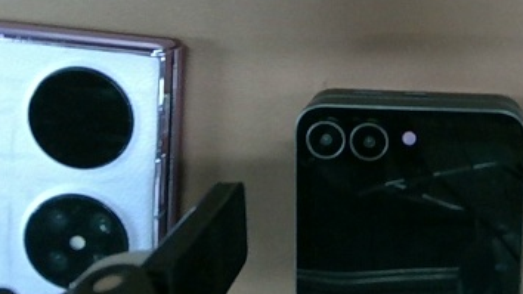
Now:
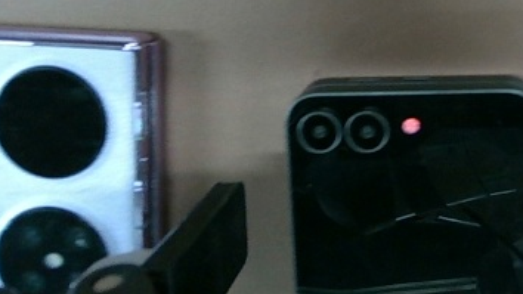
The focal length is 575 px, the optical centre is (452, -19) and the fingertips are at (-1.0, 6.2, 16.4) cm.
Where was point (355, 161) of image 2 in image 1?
[356, 166]
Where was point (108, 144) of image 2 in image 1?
[133, 140]
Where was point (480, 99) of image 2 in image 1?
[473, 117]
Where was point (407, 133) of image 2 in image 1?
[405, 144]
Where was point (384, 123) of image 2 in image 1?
[385, 134]
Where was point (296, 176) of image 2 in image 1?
[301, 177]
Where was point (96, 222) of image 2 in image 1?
[118, 210]
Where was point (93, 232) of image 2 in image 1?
[115, 219]
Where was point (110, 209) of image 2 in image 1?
[131, 198]
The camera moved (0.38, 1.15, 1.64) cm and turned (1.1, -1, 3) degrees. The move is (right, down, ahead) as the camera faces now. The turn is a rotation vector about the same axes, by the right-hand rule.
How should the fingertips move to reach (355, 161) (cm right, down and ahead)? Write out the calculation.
Same point in image 1: (356, 166)
Lens distortion: small
Without the rotation = (356, 166) rotated by (-1.1, 1, -3) degrees = (376, 182)
Disparity in x = 376 - 355 = 21 px
Pixels from centre = 376 - 452 = -76 px
Depth = (focal length · move right - pixels from centre · move ahead) / disparity = (575 · 0.38 - (-76) · 1.64) / 21 = (218.5 - (-124.64)) / 21 = 343.14 / 21 = 16.3 cm
Right of the camera = (x - centre x) · depth / focal length = (355 - 452) · 16.3 / 575 = -2.7 cm
Down from the camera = (y - centre y) · depth / focal length = (161 - (-19)) · 16.3 / 575 = 5.1 cm
From the fingertips = (right, down, depth) - fingertips = (-2.7, 5.1, 16.3) - (-1.0, 6.2, 16.4) = (-1.7, -1.1, -0.1) cm
Between the fingers? maybe
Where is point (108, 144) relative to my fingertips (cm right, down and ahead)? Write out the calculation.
Same point in image 1: (133, 140)
Lens distortion: small
Without the rotation = (133, 140) rotated by (-1.1, 1, -3) degrees = (153, 167)
Disparity in x = 153 - 108 = 45 px
Pixels from centre = 153 - 452 = -299 px
Depth = (focal length · move right - pixels from centre · move ahead) / disparity = (575 · 0.38 - (-299) · 1.64) / 45 = (218.5 - (-490.36)) / 45 = 708.86 / 45 = 15.8 cm
Right of the camera = (x - centre x) · depth / focal length = (108 - 452) · 15.8 / 575 = -9.5 cm
Down from the camera = (y - centre y) · depth / focal length = (144 - (-19)) · 15.8 / 575 = 4.5 cm
From the fingertips = (right, down, depth) - fingertips = (-9.5, 4.5, 15.8) - (-1.0, 6.2, 16.4) = (-8.5, -1.7, -0.6) cm
Between the fingers? no
